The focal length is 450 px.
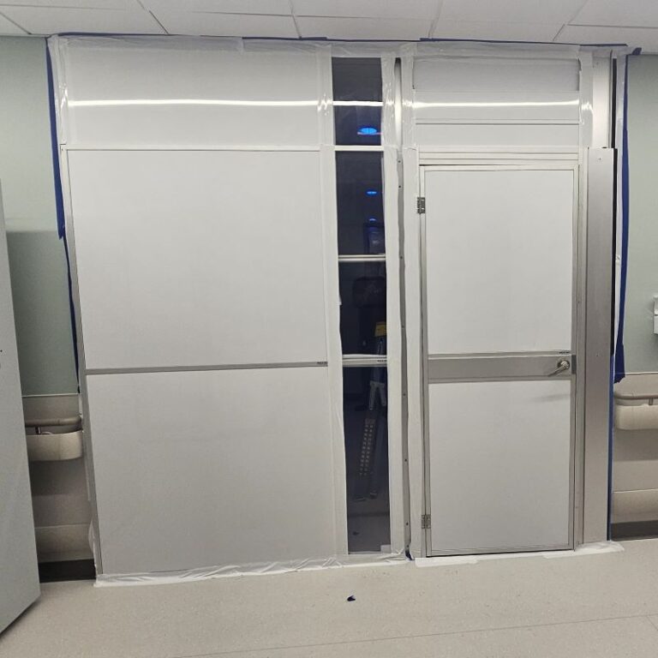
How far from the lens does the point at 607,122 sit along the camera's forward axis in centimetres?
227

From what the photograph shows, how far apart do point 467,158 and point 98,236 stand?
1.80 meters

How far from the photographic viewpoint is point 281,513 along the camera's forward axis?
2.30m

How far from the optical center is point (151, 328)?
7.13 ft

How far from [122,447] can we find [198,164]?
4.63ft

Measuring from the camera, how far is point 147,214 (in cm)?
212

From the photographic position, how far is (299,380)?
7.38 ft

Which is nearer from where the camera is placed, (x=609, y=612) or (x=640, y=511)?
(x=609, y=612)

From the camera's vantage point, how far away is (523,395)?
2346 mm

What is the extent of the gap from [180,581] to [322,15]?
2708mm

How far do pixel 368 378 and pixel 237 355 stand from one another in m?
0.68

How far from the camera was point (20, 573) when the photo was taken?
2041 millimetres

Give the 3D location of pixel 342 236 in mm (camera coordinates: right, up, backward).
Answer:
(66, 456, -2244)

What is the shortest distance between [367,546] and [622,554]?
1345 mm

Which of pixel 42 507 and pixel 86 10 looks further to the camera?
pixel 42 507

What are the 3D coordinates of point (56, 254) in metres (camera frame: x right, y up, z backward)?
(-1.30, 0.36, -2.17)

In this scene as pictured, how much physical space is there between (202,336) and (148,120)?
1.03 meters

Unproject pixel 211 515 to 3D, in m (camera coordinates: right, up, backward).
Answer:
(-0.59, -0.94, -2.28)

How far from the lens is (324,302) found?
7.30 feet

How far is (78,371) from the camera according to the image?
2.19 metres

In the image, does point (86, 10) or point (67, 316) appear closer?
point (86, 10)
